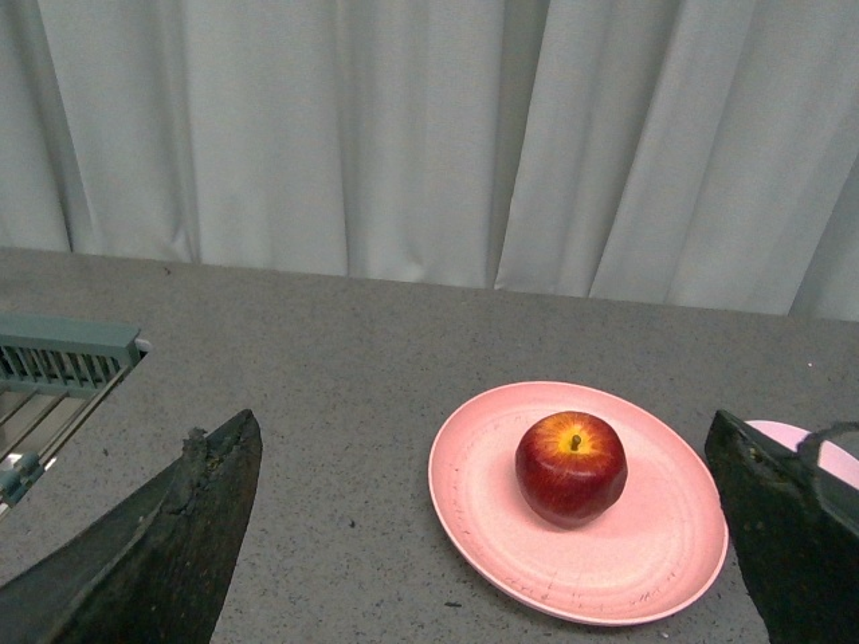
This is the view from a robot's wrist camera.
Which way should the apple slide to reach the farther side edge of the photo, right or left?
left
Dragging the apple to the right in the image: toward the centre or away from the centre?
away from the centre
